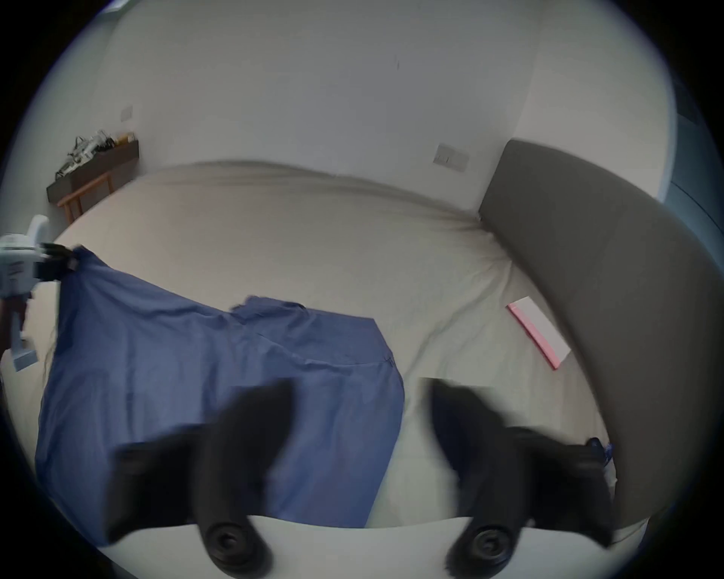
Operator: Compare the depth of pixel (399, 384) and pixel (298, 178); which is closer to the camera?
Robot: pixel (399, 384)
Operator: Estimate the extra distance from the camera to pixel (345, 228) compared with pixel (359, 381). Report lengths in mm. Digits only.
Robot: 298
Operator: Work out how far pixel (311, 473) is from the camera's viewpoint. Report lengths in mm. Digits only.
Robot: 164
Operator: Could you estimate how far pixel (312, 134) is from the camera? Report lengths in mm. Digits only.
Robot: 826
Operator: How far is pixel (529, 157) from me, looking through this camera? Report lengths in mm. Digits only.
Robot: 603
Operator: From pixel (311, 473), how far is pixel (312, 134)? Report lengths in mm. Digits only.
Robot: 1156
